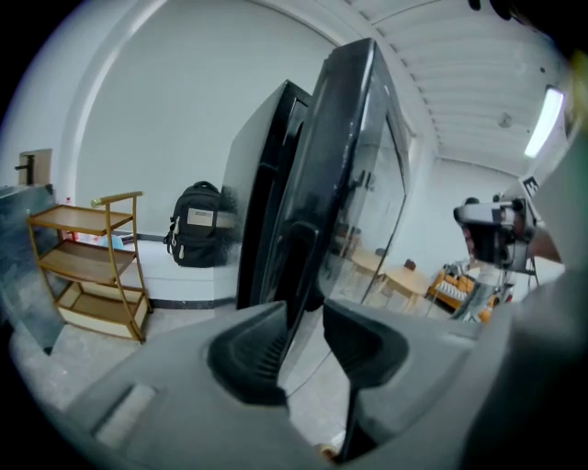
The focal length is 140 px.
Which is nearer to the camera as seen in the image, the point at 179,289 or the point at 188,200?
the point at 188,200

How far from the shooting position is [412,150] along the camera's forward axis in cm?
172.0

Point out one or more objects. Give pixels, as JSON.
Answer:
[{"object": "fridge door", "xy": [354, 184]}]

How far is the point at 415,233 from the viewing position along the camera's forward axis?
1.80m

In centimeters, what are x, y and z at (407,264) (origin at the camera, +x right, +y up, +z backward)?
(148.2, -41.7, -158.4)

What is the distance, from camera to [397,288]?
3.779ft

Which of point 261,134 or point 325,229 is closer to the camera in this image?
point 325,229

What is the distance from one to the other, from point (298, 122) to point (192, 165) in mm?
885

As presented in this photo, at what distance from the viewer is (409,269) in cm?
154.2

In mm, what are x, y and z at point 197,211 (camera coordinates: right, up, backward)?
(-521, 117, -619)

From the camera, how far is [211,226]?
67.5cm

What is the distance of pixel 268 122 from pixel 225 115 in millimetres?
910

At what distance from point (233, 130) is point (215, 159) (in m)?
0.21

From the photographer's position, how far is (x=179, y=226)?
57.9 centimetres

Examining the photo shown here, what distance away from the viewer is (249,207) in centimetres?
14.6

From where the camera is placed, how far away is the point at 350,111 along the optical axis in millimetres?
65

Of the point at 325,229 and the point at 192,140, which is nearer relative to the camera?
the point at 325,229

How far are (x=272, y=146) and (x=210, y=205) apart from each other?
69.2cm
